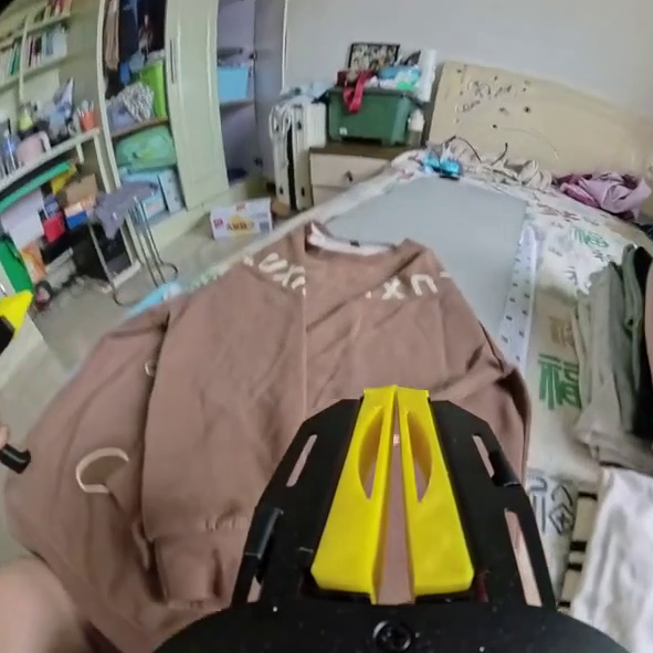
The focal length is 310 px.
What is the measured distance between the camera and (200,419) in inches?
13.74

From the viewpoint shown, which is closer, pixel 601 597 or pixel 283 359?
pixel 601 597

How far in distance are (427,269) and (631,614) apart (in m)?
0.606

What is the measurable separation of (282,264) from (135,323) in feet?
0.999

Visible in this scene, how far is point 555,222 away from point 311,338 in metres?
1.173

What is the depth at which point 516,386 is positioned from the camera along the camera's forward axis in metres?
0.352

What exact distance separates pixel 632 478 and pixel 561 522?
10.1 cm

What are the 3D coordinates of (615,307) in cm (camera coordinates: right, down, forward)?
(49.6, -6.4, 39.2)

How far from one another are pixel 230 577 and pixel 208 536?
4.2 centimetres

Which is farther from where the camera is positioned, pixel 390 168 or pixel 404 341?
pixel 390 168

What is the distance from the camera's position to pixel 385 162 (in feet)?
5.725

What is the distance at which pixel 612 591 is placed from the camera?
0.128 meters

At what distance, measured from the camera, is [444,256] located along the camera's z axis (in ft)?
2.237

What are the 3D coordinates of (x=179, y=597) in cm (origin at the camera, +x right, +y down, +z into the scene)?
(-14.4, 21.6, 18.8)

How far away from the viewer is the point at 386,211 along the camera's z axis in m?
0.944

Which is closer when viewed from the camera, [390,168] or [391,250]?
[391,250]

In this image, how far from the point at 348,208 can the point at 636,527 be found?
3.390 feet

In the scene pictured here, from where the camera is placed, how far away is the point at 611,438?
0.846 feet

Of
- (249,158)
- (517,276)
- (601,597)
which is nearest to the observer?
(601,597)

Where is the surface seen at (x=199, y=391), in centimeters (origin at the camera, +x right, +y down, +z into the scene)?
(-16.7, 7.7, 38.6)

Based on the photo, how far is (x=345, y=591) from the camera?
0.157 feet

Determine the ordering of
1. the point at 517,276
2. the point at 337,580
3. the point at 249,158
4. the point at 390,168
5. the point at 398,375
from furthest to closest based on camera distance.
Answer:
the point at 249,158 → the point at 390,168 → the point at 517,276 → the point at 398,375 → the point at 337,580

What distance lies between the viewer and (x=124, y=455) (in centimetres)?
32.9
